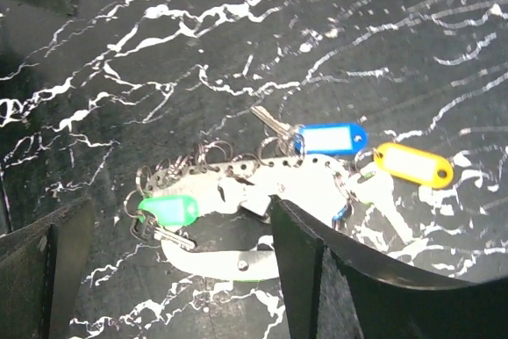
In this photo, the way the yellow-tagged key seen at [408, 162] must go, left or right, to reach the green tag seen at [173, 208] is left.
In the camera's frame, moving the yellow-tagged key seen at [408, 162] to where the small blue-headed key seen at [335, 138] is takes 4.3cm to the left, 1.7cm up and 1.6cm forward.
In image terms, the vertical direction the small blue-headed key seen at [335, 138] must move to reach the green tag is down.
